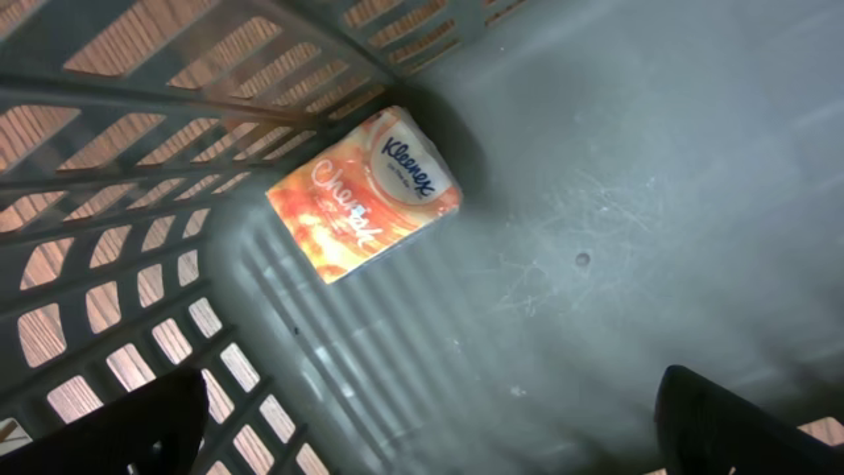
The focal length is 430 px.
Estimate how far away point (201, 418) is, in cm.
9.5
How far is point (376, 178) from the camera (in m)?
0.179
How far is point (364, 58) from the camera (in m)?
0.143
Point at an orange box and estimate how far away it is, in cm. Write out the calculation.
Location: (373, 190)
Edge pixels: (297, 241), (434, 149)
Span in pixels = √((434 - 297)² + (241 - 149)²) = 165 px
True span ≈ 7.3 cm
Distance = focal length × true span / span in pixels = 430 × 7.3 / 165 = 19.0 cm
